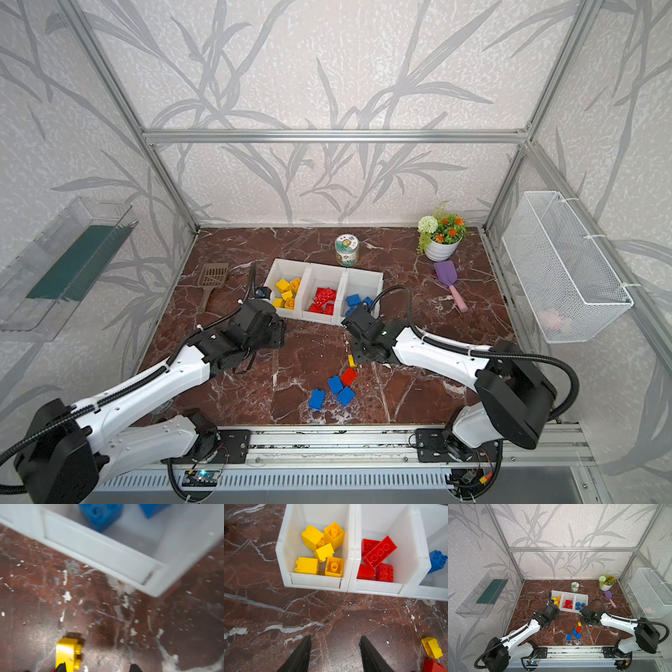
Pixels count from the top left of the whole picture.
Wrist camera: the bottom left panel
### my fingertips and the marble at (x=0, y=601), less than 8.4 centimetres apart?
no

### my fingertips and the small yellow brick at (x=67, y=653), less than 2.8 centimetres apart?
no

